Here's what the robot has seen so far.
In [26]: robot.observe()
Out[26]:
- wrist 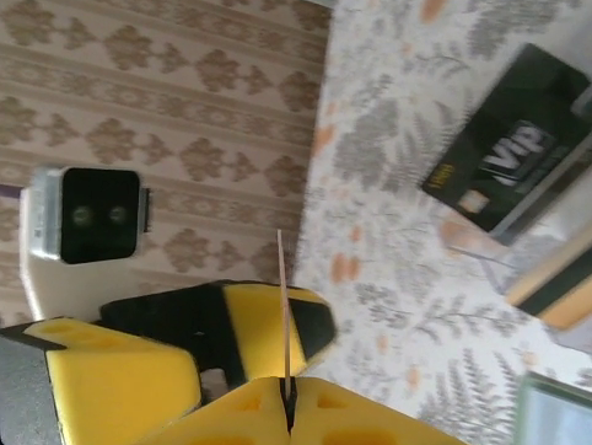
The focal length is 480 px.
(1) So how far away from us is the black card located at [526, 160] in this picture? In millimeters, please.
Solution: about 217 millimetres
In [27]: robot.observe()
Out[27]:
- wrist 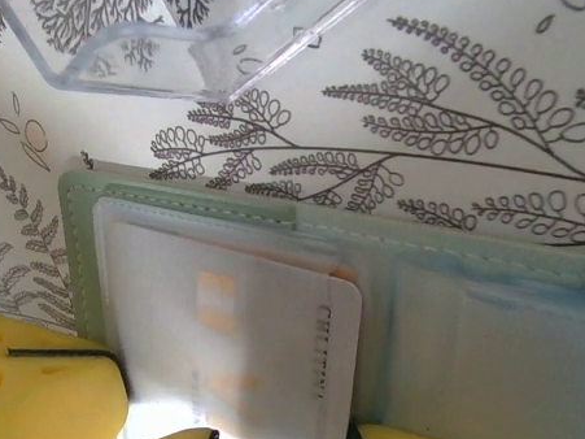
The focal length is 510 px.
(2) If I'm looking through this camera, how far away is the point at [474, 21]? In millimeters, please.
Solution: about 66 millimetres
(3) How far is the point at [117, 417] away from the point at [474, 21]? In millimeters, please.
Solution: about 108 millimetres
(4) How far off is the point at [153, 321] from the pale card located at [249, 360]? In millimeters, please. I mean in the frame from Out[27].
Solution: about 25 millimetres
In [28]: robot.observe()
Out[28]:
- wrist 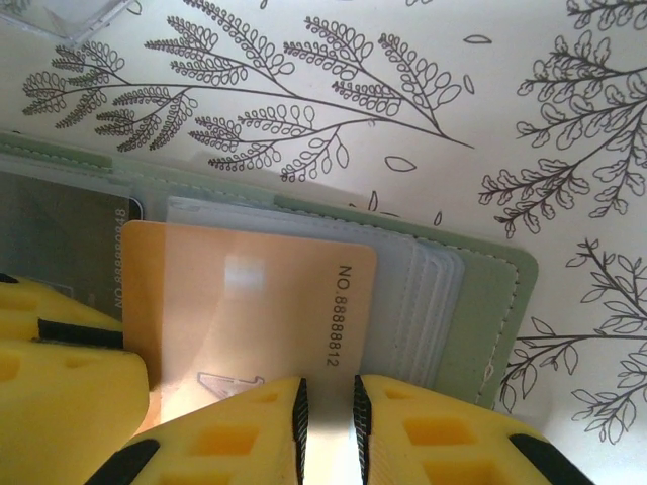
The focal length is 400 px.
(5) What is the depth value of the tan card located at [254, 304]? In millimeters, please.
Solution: about 86 millimetres
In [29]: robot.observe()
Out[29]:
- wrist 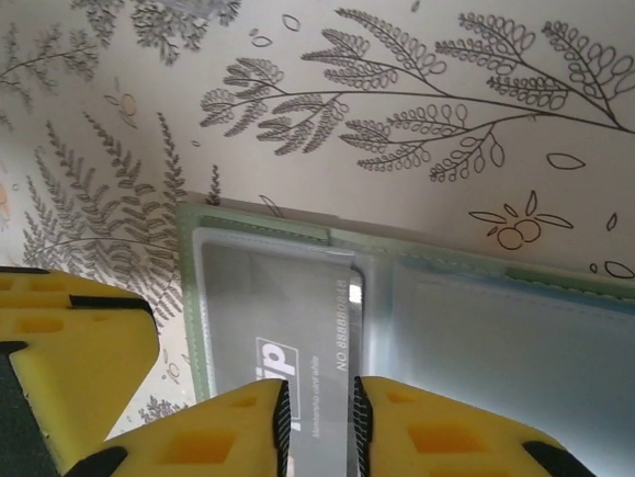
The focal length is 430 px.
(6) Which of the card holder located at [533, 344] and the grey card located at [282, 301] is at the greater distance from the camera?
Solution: the grey card
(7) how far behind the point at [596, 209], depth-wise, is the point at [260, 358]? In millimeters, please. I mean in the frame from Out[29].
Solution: about 55 millimetres
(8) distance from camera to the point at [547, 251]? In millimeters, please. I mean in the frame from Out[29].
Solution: about 89 millimetres
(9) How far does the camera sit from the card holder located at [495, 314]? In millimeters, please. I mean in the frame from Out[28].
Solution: about 84 millimetres
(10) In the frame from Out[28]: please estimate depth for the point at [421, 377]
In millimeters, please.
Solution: about 89 millimetres
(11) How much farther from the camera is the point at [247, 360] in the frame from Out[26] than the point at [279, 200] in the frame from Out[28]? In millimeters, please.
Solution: 130 millimetres
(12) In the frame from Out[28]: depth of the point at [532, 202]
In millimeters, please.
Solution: about 80 millimetres
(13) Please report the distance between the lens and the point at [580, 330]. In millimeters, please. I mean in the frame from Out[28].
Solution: about 84 millimetres
